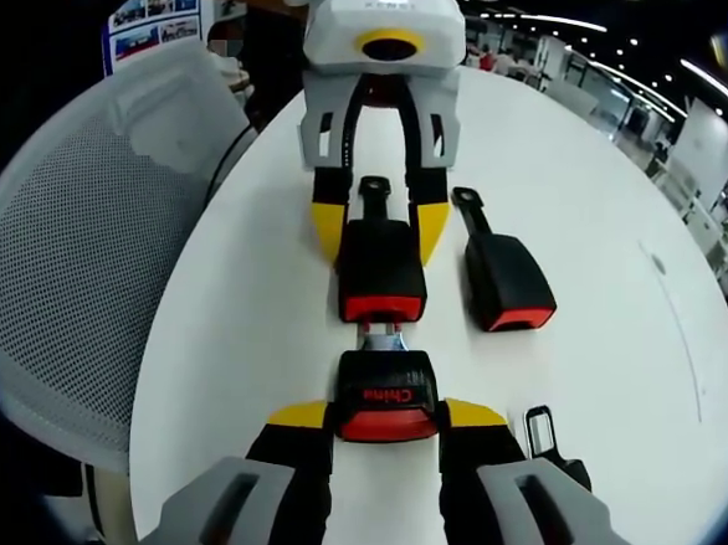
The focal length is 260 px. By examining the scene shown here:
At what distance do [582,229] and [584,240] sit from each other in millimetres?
22

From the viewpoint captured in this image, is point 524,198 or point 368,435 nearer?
point 368,435

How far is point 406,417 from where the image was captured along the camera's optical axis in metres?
0.10

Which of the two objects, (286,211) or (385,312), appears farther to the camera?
(286,211)

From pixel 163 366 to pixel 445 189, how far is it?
22.7cm

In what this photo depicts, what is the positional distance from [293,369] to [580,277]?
26.1cm

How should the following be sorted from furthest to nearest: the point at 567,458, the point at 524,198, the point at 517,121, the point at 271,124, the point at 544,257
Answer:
the point at 517,121, the point at 271,124, the point at 524,198, the point at 544,257, the point at 567,458

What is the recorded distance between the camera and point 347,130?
141 mm

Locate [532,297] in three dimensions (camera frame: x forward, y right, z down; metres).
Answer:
(0.142, 0.106, 0.016)

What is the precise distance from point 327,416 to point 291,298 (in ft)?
0.33

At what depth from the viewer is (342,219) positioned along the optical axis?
0.538ft

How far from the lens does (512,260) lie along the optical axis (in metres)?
0.16

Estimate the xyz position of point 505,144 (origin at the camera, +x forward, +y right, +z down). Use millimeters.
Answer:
(355, 230, -214)

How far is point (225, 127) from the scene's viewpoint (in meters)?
0.28

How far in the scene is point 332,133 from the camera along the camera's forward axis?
0.14 metres

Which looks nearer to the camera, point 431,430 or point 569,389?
point 431,430

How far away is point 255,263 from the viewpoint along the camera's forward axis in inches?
7.57

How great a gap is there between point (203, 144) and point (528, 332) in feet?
1.26

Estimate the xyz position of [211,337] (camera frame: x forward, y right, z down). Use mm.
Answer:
(155, -104, 43)

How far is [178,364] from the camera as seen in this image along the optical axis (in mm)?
140

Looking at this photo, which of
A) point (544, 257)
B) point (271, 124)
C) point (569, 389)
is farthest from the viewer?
point (271, 124)

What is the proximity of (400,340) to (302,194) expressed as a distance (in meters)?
0.17

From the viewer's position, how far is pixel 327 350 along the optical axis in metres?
0.15
